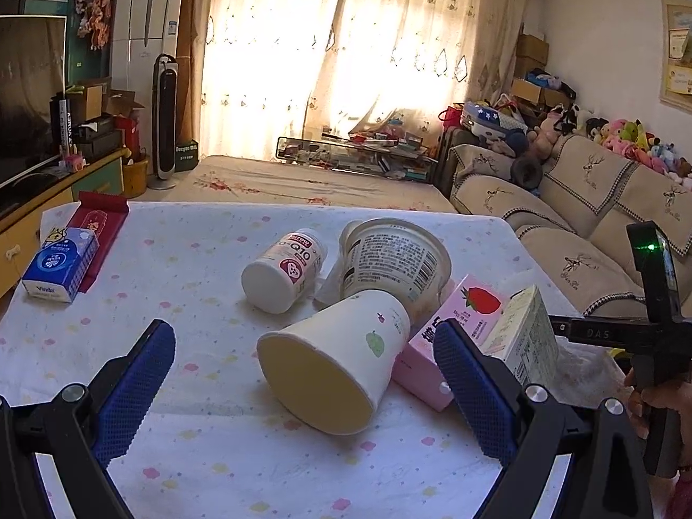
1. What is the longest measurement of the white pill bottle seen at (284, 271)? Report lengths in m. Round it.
0.08 meters
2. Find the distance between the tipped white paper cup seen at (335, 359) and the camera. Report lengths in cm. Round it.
15 centimeters
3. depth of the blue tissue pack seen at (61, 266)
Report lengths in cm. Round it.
23 centimeters
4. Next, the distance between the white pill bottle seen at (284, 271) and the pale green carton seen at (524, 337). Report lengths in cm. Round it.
18 centimeters
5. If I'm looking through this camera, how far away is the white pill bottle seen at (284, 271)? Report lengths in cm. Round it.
25 centimeters
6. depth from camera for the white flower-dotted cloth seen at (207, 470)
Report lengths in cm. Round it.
14 centimeters
